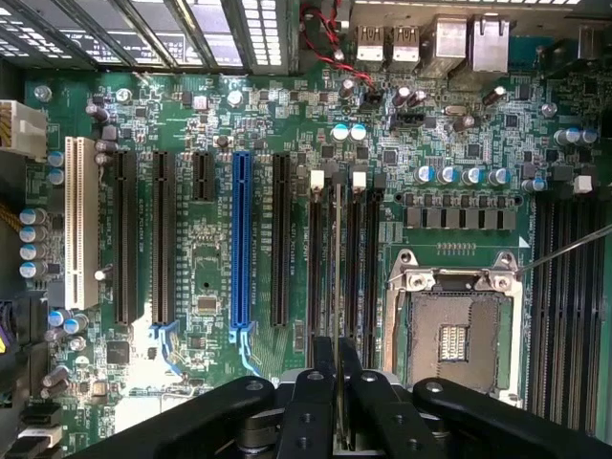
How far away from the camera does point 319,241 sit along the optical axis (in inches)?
7.90

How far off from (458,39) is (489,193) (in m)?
0.080

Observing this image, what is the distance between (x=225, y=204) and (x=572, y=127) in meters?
0.195

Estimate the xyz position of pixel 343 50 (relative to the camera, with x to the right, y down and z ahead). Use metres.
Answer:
(0.020, -0.096, 0.196)

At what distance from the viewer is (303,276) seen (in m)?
0.203

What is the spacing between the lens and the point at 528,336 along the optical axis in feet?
0.684

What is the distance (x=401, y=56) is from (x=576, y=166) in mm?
116

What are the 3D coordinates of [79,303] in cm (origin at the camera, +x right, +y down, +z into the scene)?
(-11.2, 3.5, 18.5)

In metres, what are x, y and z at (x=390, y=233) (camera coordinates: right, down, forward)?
(0.046, 0.000, 0.203)

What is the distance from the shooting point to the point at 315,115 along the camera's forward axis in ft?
0.658

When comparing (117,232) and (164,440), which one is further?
(117,232)

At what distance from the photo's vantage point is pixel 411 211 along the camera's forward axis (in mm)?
198

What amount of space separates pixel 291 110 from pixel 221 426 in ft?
0.520

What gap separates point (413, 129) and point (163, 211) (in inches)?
5.46

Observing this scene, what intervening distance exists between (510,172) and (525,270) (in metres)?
0.054

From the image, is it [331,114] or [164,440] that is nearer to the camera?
[164,440]

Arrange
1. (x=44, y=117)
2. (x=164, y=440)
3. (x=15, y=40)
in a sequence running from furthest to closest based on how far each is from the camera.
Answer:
(x=44, y=117), (x=15, y=40), (x=164, y=440)

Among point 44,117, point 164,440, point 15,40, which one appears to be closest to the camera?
point 164,440

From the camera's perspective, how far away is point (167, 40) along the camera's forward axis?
0.543 feet

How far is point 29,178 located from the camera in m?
0.196

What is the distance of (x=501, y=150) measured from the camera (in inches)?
8.02

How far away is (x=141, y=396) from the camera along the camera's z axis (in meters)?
0.202

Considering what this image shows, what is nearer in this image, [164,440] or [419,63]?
[164,440]
